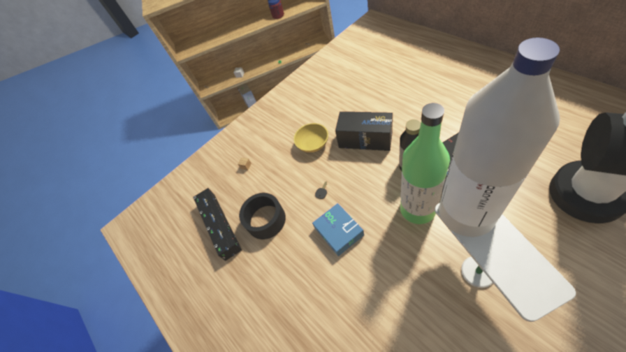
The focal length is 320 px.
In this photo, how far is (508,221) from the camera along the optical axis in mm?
505

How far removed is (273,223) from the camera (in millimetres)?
694

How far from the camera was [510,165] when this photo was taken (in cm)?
34.0

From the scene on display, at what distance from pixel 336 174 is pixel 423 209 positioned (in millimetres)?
238

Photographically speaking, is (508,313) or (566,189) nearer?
(508,313)

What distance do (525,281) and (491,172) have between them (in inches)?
8.24

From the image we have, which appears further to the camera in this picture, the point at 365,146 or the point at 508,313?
the point at 365,146

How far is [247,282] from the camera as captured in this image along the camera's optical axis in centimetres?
68.3

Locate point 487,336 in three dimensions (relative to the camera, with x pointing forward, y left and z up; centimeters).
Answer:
(54.6, -29.7, -27.4)

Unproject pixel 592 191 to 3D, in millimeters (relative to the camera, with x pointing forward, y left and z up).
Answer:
(580, -506, -27)

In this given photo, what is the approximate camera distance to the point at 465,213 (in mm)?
451

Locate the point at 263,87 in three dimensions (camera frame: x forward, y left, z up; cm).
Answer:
(221.6, 34.1, 61.2)

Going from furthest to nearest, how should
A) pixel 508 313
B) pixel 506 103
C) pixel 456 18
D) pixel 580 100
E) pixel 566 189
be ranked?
pixel 456 18 > pixel 580 100 > pixel 566 189 > pixel 508 313 > pixel 506 103

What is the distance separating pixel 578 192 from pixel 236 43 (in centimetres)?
181.9

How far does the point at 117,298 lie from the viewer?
5.311 feet

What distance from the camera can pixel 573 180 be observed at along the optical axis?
0.620m

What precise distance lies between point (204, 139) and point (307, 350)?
1781 mm

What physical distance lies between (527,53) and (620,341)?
1.743 ft

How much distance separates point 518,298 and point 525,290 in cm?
1.5

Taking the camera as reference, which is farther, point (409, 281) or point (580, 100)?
point (580, 100)

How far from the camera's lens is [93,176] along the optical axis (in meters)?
2.142

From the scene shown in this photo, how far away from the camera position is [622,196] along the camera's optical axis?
1.939ft

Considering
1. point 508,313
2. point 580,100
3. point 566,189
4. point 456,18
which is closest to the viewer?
point 508,313
